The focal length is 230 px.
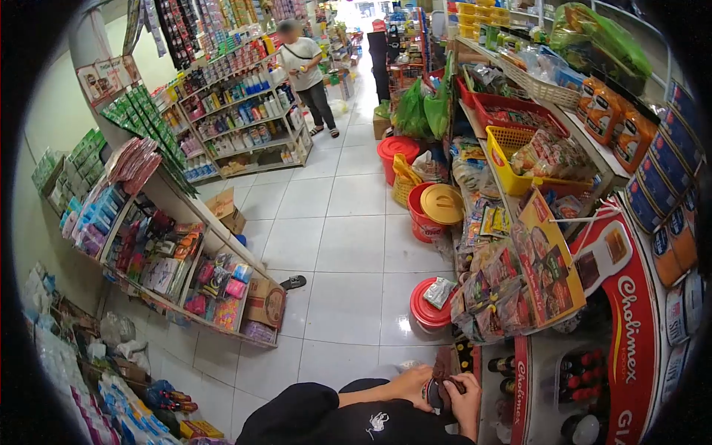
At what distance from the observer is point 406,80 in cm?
155.6

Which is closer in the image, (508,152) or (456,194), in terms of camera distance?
(508,152)

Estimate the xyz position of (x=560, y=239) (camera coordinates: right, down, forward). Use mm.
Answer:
(351, 28, 298)

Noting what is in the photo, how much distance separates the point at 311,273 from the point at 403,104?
1438 mm

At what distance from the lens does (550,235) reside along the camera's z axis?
1.072ft

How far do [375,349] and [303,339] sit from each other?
0.482 m

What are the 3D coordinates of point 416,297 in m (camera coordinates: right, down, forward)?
(0.275, 0.387, 1.134)

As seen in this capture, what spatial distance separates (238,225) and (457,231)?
1.796 m

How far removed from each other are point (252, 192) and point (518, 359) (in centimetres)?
247.4

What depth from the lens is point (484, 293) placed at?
0.580 metres

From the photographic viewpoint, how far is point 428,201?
139.8 cm

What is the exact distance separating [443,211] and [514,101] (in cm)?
80.3

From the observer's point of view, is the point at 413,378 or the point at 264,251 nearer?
the point at 413,378

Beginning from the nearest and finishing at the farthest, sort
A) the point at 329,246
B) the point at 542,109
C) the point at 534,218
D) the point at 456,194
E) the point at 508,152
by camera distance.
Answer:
the point at 534,218 → the point at 508,152 → the point at 542,109 → the point at 456,194 → the point at 329,246

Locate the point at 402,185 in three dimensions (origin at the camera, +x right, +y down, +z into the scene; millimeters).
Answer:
(288, -288, 1678)

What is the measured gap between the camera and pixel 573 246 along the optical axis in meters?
0.267

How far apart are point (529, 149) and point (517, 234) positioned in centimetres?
43.2

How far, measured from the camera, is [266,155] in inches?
98.66

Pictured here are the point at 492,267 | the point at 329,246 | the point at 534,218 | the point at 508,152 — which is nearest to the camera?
the point at 534,218

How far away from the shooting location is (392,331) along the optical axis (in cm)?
131.6

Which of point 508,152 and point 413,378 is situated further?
point 508,152

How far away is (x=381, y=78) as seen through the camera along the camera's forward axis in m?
2.046

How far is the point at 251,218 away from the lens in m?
1.980
